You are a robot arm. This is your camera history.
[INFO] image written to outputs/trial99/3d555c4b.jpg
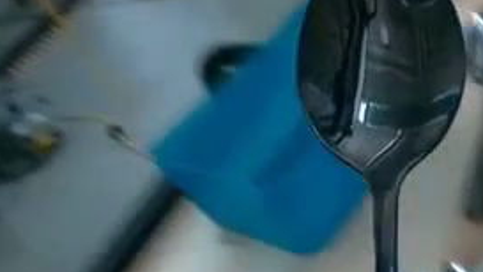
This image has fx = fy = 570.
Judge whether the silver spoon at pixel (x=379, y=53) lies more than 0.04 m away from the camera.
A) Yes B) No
A) Yes
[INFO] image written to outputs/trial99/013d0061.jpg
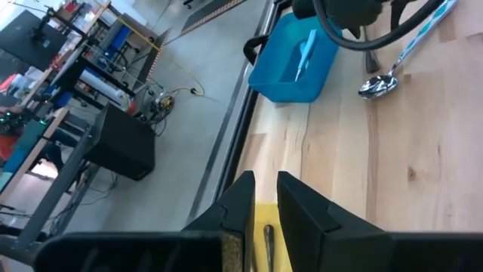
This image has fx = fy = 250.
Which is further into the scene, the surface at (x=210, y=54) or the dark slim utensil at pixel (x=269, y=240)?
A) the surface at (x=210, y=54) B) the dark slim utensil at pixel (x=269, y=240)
A) the surface at (x=210, y=54)
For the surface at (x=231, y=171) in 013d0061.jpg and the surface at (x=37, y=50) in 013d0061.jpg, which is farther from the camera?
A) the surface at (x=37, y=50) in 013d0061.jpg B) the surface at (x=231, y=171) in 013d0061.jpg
A) the surface at (x=37, y=50) in 013d0061.jpg
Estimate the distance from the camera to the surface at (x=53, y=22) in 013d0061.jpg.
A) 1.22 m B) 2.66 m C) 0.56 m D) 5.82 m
B) 2.66 m
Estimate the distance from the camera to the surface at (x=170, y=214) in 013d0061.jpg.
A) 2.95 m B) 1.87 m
B) 1.87 m
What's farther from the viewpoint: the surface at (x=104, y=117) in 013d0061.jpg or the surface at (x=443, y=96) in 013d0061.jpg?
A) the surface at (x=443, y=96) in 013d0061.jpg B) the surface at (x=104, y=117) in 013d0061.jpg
B) the surface at (x=104, y=117) in 013d0061.jpg
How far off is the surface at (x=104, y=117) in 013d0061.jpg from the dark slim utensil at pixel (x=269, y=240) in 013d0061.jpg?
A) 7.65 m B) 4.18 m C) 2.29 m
C) 2.29 m
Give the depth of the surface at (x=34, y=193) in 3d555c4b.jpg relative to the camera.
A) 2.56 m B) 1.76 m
A) 2.56 m
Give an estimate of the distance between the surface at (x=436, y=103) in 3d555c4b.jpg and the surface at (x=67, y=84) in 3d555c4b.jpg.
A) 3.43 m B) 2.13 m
A) 3.43 m
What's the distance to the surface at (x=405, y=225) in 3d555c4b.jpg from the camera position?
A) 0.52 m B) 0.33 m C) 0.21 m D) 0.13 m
B) 0.33 m
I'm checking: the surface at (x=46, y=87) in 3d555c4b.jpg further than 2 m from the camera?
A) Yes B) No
A) Yes
